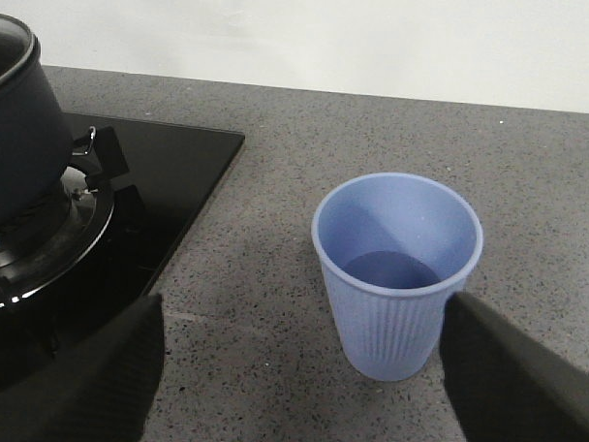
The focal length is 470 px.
### Pulling the pot @ 33,137 to centre it in the picture: is the leading edge its left or right side?
right

### If the image were flipped top to bottom before planning, on which side, left or right, would the light blue ribbed cup appear?
right

### If the image were rotated a full 360 degrees, which side would the light blue ribbed cup be on, left or right?
right

